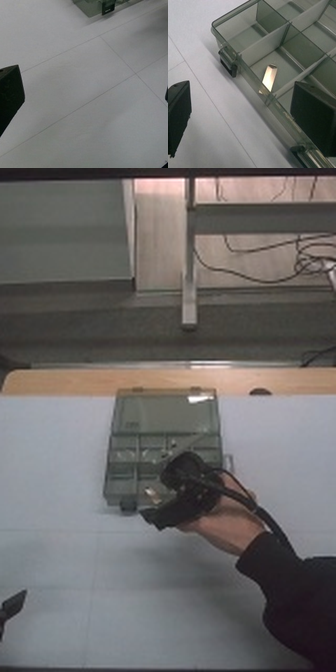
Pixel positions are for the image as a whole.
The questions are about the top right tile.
**From the camera, how far is the black latch at <229, 65>? Use cm. Answer in JSON.**
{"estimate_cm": 15.6}

**Please report how much more distance separates the camera from the point at <250, 102> than from the point at <325, 148>. Use cm. Answer in JSON.**
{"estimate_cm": 9.2}

**How far away does the point at <194, 148> sit from the point where this was shot? Use cm. Answer in JSON.**
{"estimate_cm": 14.9}

